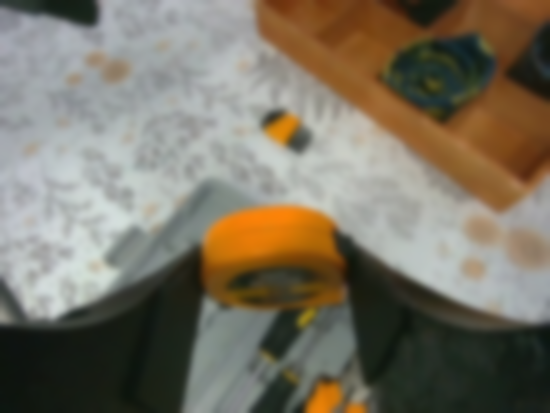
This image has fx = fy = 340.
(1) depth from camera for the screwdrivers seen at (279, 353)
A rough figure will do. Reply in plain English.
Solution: Roughly 0.26m.
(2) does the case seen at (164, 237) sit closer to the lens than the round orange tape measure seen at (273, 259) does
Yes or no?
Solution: no
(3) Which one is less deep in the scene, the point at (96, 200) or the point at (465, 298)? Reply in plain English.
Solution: The point at (465, 298) sits closer.
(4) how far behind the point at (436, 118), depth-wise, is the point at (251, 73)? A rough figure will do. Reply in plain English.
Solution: My estimate is 0.10m.
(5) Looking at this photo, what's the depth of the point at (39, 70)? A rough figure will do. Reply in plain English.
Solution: Roughly 0.43m.
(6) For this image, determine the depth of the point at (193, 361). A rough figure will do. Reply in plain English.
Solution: Estimated at 0.06m.
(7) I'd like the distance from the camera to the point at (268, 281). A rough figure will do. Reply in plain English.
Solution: Depth: 0.12m.
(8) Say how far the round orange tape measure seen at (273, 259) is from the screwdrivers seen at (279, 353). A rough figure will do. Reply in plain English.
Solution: 0.18m
